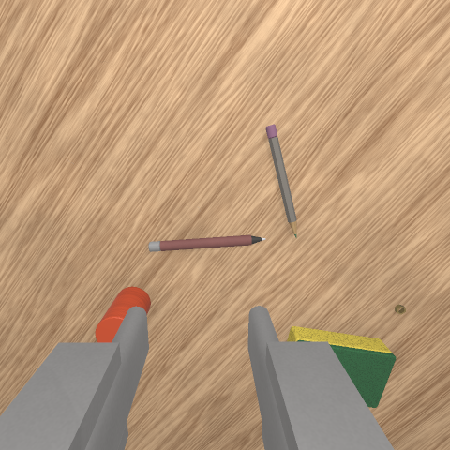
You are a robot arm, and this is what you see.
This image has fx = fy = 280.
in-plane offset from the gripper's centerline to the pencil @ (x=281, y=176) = right by 7.8 cm; up by 4.8 cm
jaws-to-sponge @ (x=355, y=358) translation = right by 16.7 cm; down by 15.1 cm; forward by 16.4 cm
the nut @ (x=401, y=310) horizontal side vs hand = right
